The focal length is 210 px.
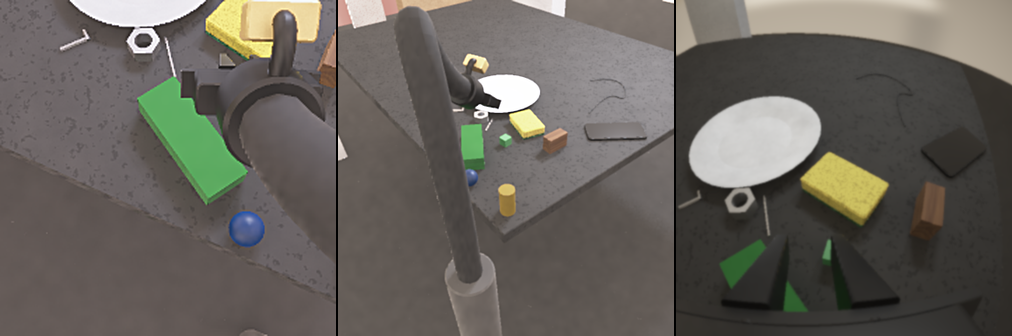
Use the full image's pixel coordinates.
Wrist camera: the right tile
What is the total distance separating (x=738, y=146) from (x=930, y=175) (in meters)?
0.332

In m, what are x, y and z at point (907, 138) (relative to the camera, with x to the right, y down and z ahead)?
(0.120, -0.057, 0.391)

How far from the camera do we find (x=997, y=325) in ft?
2.623

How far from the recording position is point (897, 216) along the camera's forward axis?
28.0 cm

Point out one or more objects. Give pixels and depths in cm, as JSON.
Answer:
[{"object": "sponge", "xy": [844, 188], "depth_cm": 27.2}, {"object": "plate", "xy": [754, 142], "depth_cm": 35.8}, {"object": "nut", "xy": [739, 197], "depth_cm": 27.3}, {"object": "hex key", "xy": [691, 201], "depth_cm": 26.7}, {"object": "phone", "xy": [954, 151], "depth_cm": 36.6}, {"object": "block", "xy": [929, 212], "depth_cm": 23.9}]

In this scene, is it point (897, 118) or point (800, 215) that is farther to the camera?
point (897, 118)

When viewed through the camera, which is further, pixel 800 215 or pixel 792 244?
pixel 800 215

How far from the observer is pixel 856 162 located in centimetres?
34.1

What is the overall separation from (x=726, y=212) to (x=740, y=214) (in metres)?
0.036

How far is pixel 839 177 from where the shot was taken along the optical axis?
0.283 meters

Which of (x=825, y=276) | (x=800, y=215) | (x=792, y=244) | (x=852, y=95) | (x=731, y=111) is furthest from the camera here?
(x=852, y=95)

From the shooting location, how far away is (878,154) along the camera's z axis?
0.356 meters

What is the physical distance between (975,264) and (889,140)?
0.811 ft

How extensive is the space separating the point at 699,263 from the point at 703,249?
0.064 ft

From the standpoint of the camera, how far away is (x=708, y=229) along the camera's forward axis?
0.804 feet

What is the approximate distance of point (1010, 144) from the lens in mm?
1911

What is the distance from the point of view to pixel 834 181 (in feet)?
0.913

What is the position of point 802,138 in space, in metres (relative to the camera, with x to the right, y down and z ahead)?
(-0.069, -0.051, 0.357)
